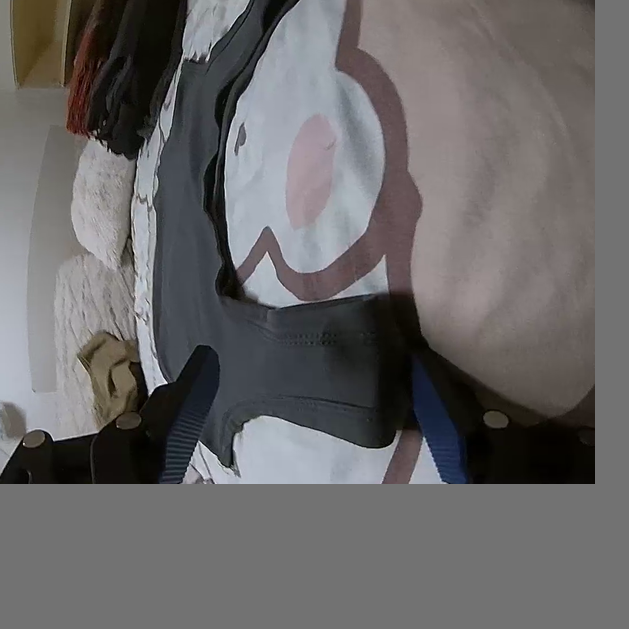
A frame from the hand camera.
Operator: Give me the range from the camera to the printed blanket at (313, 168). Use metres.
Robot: 0.158
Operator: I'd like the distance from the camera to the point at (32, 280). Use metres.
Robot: 1.080
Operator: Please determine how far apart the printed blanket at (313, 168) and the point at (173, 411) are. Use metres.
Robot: 0.118
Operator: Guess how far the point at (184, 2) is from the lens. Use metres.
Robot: 0.491
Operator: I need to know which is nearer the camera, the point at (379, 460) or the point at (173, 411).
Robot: point at (173, 411)
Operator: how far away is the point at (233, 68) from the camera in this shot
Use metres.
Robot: 0.232
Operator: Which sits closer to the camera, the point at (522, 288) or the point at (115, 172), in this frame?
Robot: point at (522, 288)
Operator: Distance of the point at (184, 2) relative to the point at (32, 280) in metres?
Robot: 1.184
